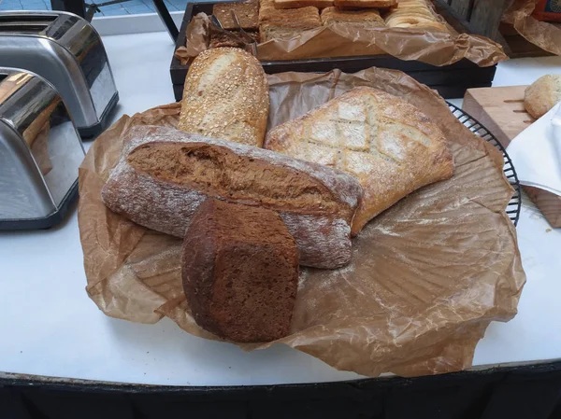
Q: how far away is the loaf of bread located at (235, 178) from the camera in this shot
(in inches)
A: 26.9 in
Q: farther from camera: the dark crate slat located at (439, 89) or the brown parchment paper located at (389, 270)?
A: The dark crate slat
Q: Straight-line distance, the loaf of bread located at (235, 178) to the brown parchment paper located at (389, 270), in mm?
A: 200 mm
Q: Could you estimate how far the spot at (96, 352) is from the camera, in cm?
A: 63.6 cm
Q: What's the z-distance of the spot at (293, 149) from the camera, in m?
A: 0.790 m
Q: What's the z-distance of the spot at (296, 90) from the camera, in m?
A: 0.929 m
